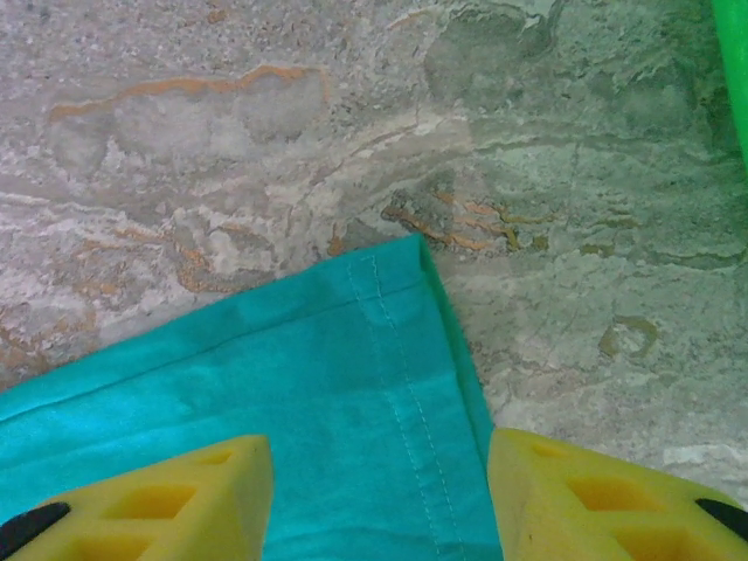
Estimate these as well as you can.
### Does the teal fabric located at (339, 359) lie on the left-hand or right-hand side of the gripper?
Left.

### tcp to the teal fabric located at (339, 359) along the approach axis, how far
1.1 in.

